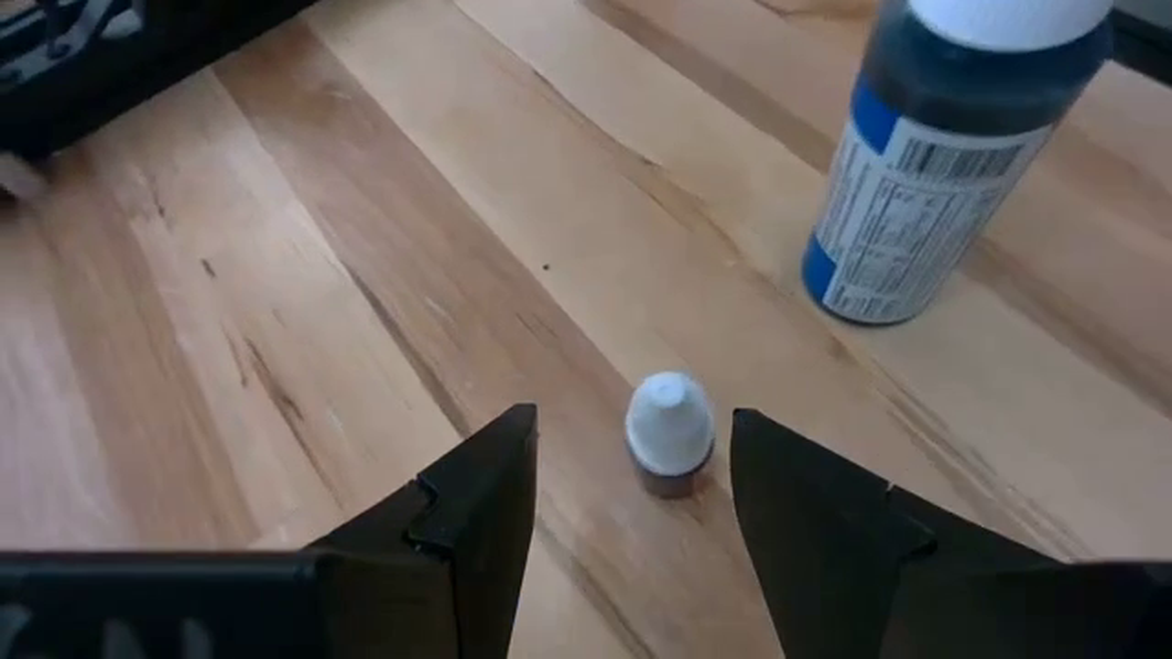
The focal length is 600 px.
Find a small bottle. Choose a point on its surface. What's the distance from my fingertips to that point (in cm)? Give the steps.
Where the fingertips would meet: pixel (645, 438), depth ~ 11.0 cm
Small bottle: pixel (978, 64), depth ~ 8.9 cm
Forward = object depth - fingertip depth = 8.9 - 11.0 = -2.1 cm
Right of the fingertips ~ 4.8 cm
Down from the fingertips ~ -6.0 cm
Distance = sqrt(forward**2 + right**2 + down**2) = sqrt((-2.1)**2 + 4.8**2 + (-6.0)**2) = 8.0 cm
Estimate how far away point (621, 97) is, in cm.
20.8
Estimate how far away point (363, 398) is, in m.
0.169
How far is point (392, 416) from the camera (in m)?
0.164
